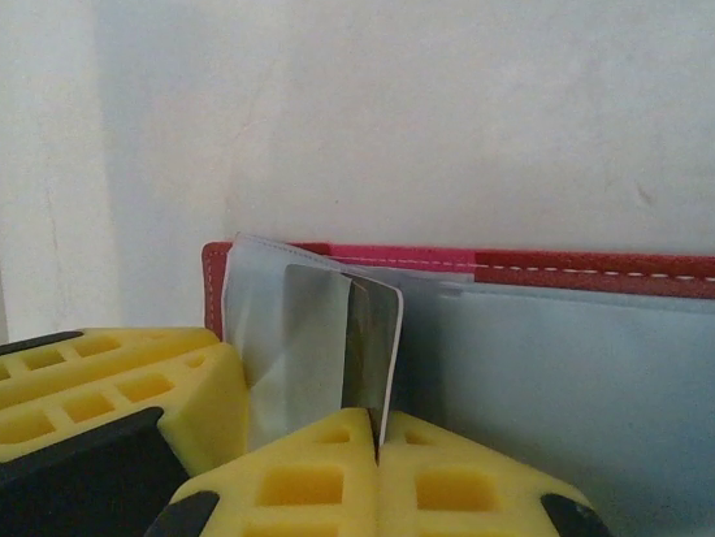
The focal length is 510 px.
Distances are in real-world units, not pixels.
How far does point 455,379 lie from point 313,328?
3.7 centimetres

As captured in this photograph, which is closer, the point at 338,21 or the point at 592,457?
the point at 592,457

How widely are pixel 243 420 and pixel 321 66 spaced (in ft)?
0.288

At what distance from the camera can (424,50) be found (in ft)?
0.310

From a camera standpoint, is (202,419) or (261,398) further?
(261,398)

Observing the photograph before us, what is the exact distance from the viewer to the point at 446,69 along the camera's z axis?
0.092 meters

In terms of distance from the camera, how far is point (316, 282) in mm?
116

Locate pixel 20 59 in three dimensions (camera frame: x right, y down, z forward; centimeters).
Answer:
(-22.0, -13.7, 33.4)

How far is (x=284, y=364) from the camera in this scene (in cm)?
12.5

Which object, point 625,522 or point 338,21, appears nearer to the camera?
point 625,522

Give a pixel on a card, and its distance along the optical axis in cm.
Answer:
(375,334), 10.1 cm

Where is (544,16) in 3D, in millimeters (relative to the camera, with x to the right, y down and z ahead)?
(29, -39, 77)

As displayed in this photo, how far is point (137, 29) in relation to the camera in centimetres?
19.1

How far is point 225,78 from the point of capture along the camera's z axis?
0.486 ft

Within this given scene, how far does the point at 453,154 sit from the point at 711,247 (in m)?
0.044

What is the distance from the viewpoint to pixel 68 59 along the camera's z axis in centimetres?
25.8

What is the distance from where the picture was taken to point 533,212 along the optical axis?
0.269 ft

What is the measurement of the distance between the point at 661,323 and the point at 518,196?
2.9cm
